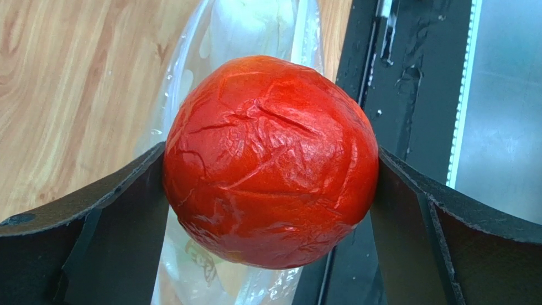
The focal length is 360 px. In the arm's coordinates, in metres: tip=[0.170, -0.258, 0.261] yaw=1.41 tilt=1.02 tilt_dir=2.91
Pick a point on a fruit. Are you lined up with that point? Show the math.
Fruit: at (270, 160)
Spot straight below the gripper: (272, 154)
Offset right in the picture ~ -0.005 m
Offset up in the picture ~ -0.003 m
Picture right, in the arm's axes = (cos(yaw), sin(yaw)) = (cos(1.41), sin(1.41)) = (0.160, 0.987)
Picture up, in the arm's axes = (-sin(yaw), cos(yaw)) = (-0.987, 0.160)
Move = offset right * picture right + offset up * picture up = -0.005 * (0.160, 0.987) + (-0.003) * (-0.987, 0.160) = (0.002, -0.005) m
New position = tip + move = (0.170, -0.258) + (0.002, -0.005) = (0.172, -0.263) m
Distance to move = sqrt(0.002**2 + (-0.005)**2) = 0.005 m
Lined up (within 0.02 m)? 0.005 < 0.02, so yes
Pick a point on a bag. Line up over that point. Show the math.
Bag: at (247, 22)
Spot straight below the gripper: (272, 154)
Offset right in the picture ~ -0.011 m
Offset up in the picture ~ 0.077 m
Picture right, in the arm's axes = (cos(yaw), sin(yaw)) = (cos(1.41), sin(1.41)) = (0.160, 0.987)
Picture up, in the arm's axes = (-sin(yaw), cos(yaw)) = (-0.987, 0.160)
Move = offset right * picture right + offset up * picture up = -0.011 * (0.160, 0.987) + 0.077 * (-0.987, 0.160) = (-0.078, 0.001) m
New position = tip + move = (0.170, -0.258) + (-0.078, 0.001) = (0.092, -0.257) m
Distance to move = sqrt((-0.078)**2 + 0.001**2) = 0.078 m
Lined up before moving (within 0.02 m)? 0.078 >= 0.02, so no
